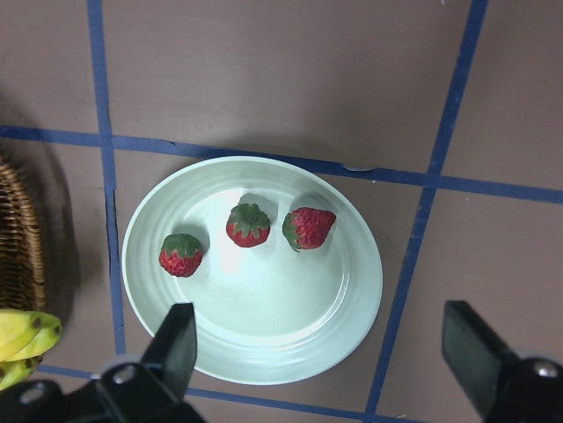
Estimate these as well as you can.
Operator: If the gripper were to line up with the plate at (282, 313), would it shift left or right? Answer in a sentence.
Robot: Aligning the TCP with the plate at (282, 313) requires a shift to the left.
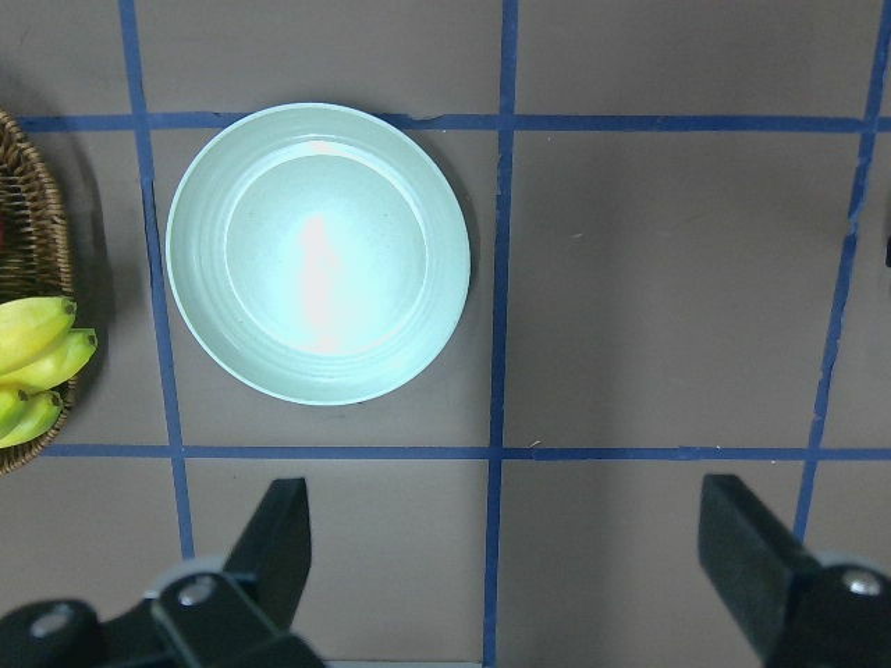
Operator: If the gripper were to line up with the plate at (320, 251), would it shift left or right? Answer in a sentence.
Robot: Aligning the TCP with the plate at (320, 251) requires a shift to the left.
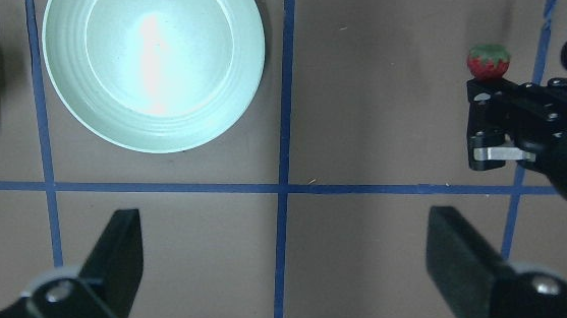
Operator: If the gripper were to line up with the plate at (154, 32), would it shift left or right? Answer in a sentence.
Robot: Aligning the TCP with the plate at (154, 32) requires a shift to the left.
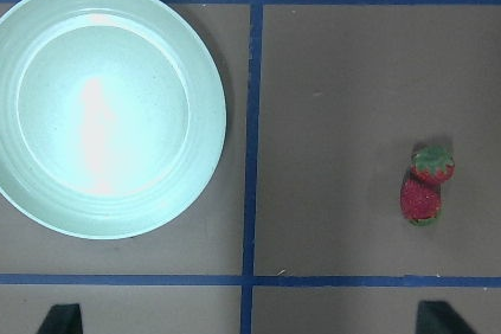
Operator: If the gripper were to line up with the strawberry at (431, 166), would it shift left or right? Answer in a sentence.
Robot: Aligning the TCP with the strawberry at (431, 166) requires a shift to the right.
